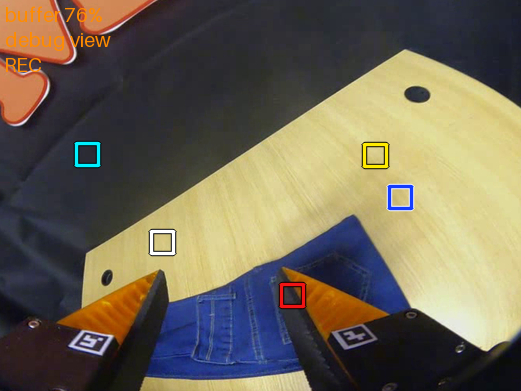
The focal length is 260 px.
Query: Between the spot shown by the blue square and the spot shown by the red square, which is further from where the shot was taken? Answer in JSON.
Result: {"answer": "spot shown by the blue square"}
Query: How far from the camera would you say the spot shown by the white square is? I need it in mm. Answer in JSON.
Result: {"answer_mm": 527}
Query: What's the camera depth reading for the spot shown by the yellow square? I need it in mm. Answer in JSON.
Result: {"answer_mm": 391}
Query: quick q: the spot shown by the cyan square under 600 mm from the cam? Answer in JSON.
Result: {"answer": true}
